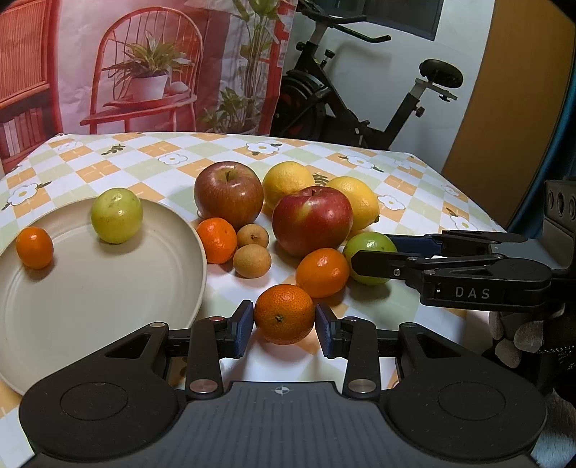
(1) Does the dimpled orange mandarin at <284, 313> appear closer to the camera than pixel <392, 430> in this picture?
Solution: No
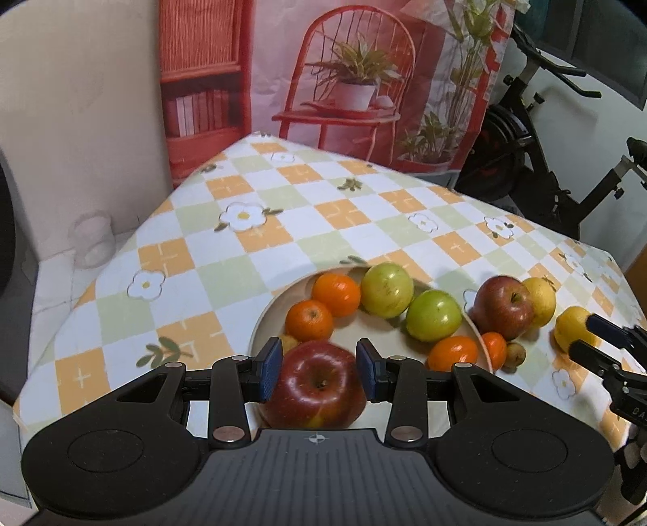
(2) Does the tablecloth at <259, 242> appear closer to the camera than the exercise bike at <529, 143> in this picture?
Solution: Yes
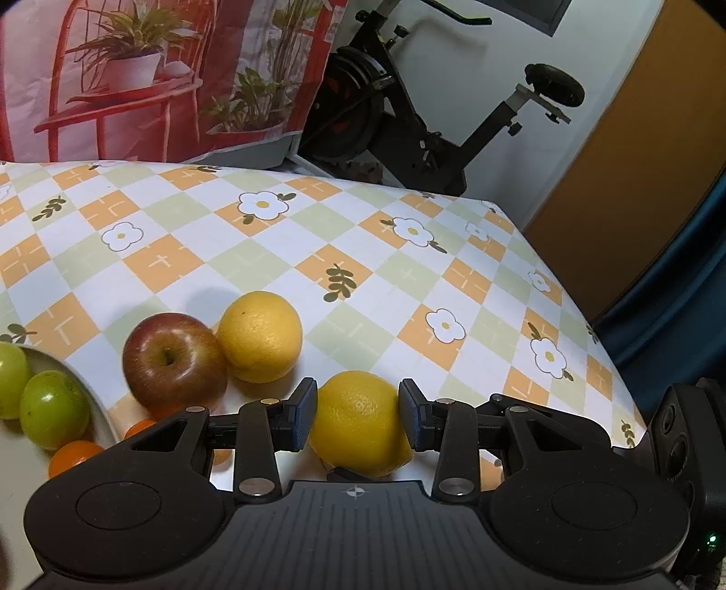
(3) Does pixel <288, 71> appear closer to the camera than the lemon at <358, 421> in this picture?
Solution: No
